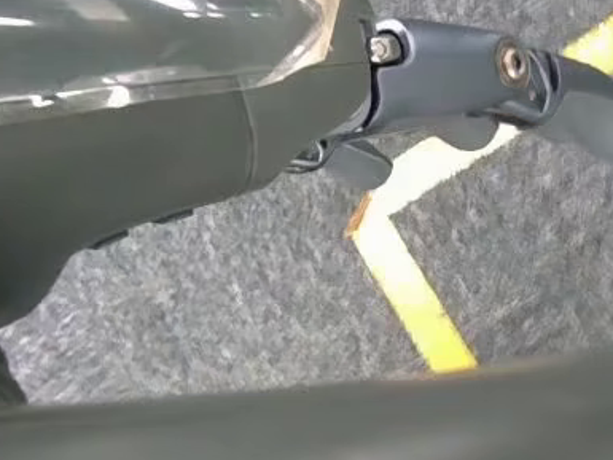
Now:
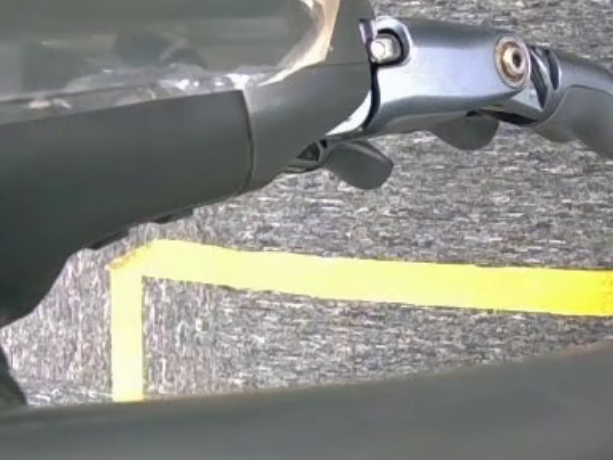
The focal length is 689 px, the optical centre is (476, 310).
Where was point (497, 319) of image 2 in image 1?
hidden
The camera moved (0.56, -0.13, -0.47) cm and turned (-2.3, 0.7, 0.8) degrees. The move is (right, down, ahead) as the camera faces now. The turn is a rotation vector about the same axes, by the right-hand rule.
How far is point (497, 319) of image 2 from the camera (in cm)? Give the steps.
In image 1: hidden, so can't triangulate
Depth ≈ 49.2 cm
